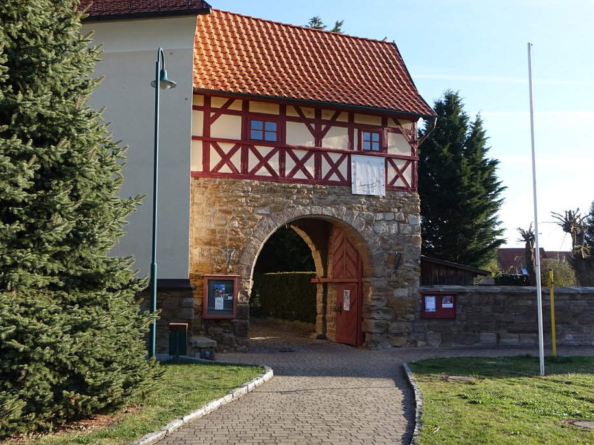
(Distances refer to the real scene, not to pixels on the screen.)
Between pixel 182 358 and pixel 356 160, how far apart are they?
23.2 ft

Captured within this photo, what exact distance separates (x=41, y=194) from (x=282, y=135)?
32.4 ft

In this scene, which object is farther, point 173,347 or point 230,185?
point 230,185

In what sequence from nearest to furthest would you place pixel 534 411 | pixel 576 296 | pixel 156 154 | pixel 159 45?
pixel 534 411, pixel 156 154, pixel 159 45, pixel 576 296

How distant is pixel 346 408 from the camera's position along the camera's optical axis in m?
8.63

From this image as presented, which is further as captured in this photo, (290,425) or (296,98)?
(296,98)

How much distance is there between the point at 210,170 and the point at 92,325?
859 cm

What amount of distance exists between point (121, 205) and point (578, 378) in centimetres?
855

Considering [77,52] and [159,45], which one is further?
[159,45]

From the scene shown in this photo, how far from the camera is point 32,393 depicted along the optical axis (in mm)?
6328

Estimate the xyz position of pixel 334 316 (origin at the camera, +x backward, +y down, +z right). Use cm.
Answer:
(-1954, 296, 117)

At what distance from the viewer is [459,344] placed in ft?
55.8

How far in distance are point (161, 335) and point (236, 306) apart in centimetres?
196

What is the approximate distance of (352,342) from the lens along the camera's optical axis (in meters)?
17.5

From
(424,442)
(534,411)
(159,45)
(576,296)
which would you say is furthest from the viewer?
(576,296)

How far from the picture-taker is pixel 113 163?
778 centimetres

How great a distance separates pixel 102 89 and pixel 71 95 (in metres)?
7.64

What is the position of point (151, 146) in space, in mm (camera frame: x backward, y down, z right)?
(-14401, -1763, -3390)

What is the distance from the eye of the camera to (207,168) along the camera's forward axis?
1523 centimetres

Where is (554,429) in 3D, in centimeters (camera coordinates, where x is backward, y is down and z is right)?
(-712, 233, 290)

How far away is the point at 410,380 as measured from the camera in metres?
10.8

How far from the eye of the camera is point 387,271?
16.7m

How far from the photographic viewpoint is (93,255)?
24.0ft
